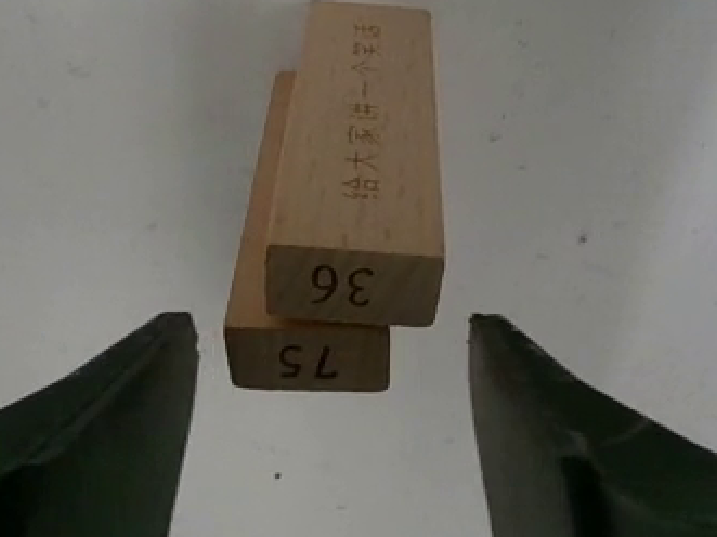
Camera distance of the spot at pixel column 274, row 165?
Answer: 15.3 centimeters, roughly.
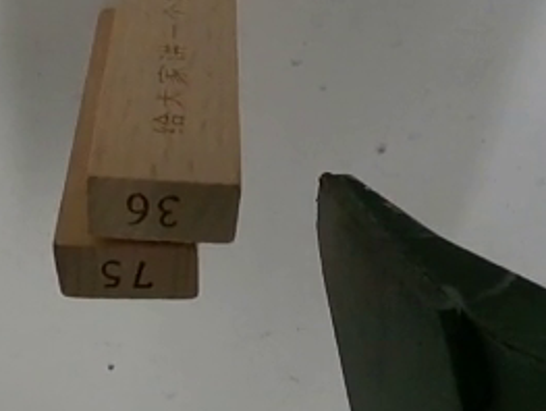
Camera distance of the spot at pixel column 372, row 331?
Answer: 11.2 centimeters, roughly.
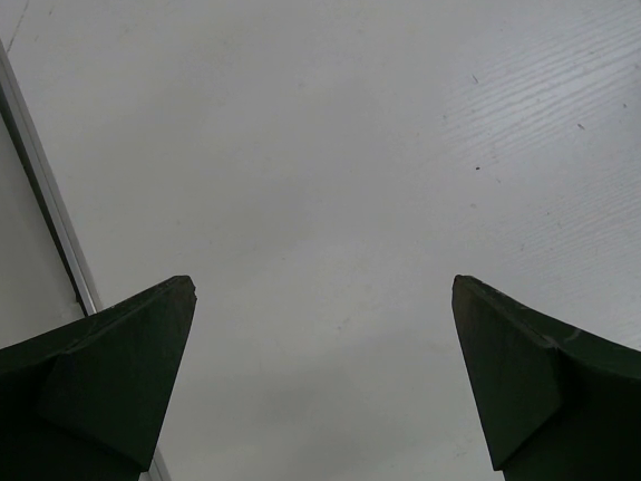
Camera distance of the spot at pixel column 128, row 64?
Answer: 38.7 centimeters, roughly.
